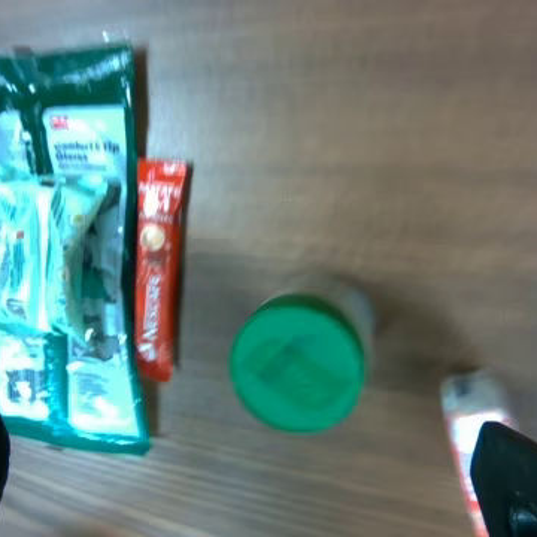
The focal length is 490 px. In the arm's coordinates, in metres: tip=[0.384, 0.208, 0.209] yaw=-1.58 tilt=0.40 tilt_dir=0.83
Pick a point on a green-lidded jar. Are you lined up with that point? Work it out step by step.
Green-lidded jar: at (302, 345)
Going straight down, the gripper lands at: (346, 269)
Error right in the picture ≈ -0.012 m
Error up in the picture ≈ -0.023 m
Picture right, in the arm's axes = (cos(yaw), sin(yaw)) = (cos(-1.58), sin(-1.58)) = (-0.009, -1.000)
Picture up, in the arm's axes = (-sin(yaw), cos(yaw)) = (1.000, -0.009)
Move = error right × picture right + error up × picture up = -0.012 × (-0.009, -1.000) + (-0.023) × (1.000, -0.009) = (-0.023, 0.012) m
Goal = tip + move = (0.384, 0.208) + (-0.023, 0.012) = (0.361, 0.220) m
Length of the move = √((-0.023)² + 0.012²) = 0.026 m
Lined up (within 0.02 m)? 0.026 ≥ 0.02, so no
